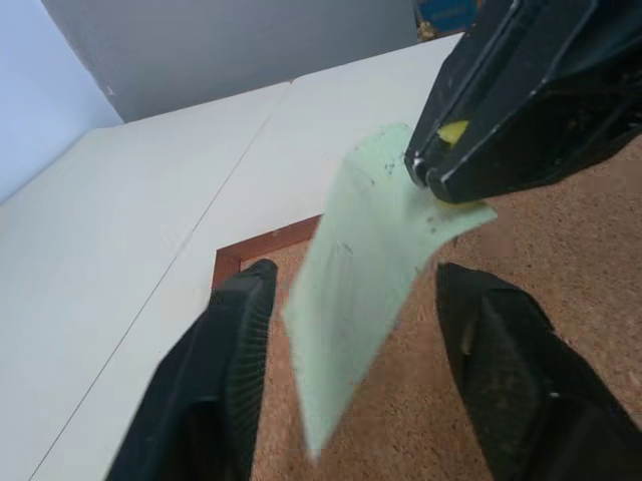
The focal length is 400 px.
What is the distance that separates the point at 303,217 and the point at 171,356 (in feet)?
0.711

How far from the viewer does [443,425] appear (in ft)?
0.449

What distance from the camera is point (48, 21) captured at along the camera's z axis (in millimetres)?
636

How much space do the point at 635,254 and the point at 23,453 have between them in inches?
12.28

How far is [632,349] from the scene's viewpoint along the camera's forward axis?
134mm

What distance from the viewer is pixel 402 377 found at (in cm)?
15.5

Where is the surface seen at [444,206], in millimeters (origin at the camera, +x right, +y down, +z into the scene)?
(22, -7, 71)

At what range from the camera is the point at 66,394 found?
22.9cm

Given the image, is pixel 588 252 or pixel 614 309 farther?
pixel 588 252

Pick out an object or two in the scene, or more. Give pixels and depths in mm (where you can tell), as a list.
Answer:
- green note (367, 276)
- yellow pushpin (453, 131): 62 mm

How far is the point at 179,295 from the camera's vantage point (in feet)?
0.864

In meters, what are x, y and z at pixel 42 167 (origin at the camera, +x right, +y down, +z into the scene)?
(-0.441, -0.119, 0.612)

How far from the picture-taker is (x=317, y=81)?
0.487 meters

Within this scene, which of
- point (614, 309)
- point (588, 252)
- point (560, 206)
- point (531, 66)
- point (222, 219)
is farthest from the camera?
point (222, 219)

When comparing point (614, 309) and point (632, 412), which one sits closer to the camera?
point (632, 412)

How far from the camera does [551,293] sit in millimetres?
160

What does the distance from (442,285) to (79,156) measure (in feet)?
2.161

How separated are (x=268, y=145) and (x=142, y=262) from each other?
16.6cm
